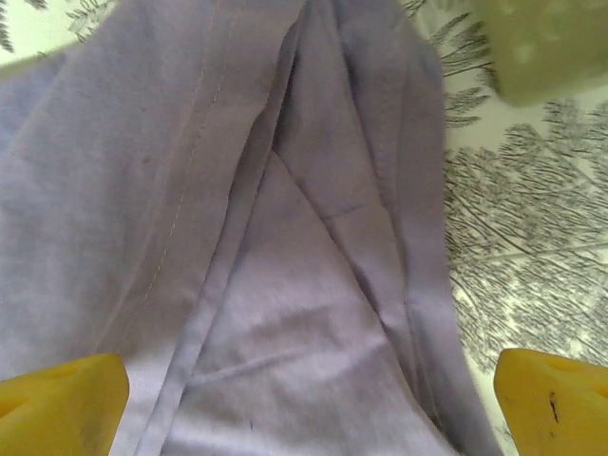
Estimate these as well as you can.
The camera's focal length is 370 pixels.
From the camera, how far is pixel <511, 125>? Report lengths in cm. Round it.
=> Roughly 13 centimetres from the viewpoint.
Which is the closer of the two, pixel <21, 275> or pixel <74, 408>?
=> Pixel <74, 408> is closer.
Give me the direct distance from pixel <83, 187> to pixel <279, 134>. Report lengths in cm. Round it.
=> Around 7 centimetres, point to point.
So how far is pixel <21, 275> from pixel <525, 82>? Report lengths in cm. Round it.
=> About 17 centimetres.
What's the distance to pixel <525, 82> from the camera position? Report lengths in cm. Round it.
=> The depth is 12 centimetres.
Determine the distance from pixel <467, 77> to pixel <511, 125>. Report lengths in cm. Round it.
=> About 2 centimetres apart.
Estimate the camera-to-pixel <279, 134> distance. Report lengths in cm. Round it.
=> 13 centimetres.
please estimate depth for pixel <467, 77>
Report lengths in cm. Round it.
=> Roughly 13 centimetres.
